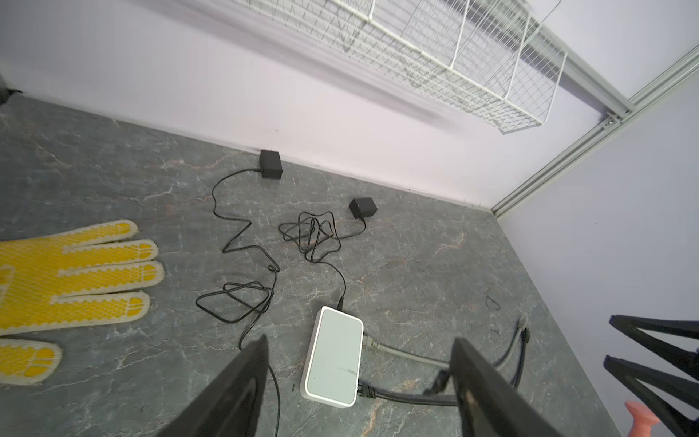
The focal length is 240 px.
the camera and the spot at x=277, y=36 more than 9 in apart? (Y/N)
Y
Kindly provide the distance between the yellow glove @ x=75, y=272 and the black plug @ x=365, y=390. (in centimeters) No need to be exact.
Approx. 37 cm
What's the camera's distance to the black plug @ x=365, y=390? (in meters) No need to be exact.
Approx. 0.34 m
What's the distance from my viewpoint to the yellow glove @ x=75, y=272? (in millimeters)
Approx. 271 mm
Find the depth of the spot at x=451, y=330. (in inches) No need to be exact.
Approx. 19 in
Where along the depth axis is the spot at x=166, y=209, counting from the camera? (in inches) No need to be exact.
Approx. 14 in
